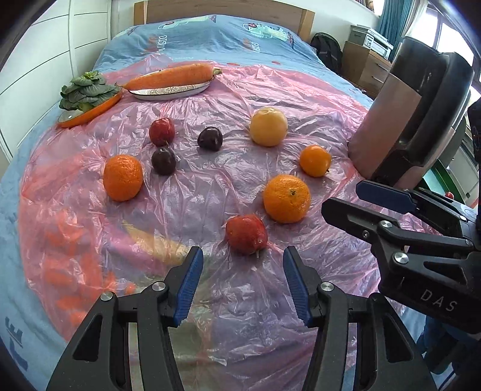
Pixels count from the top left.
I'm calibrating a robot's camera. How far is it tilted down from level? 53 degrees
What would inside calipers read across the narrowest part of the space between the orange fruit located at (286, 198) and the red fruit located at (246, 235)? 18 millimetres
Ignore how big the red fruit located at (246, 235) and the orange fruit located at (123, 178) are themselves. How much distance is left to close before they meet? 87 millimetres
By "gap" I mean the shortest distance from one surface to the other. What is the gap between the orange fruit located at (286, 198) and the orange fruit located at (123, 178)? 111 millimetres
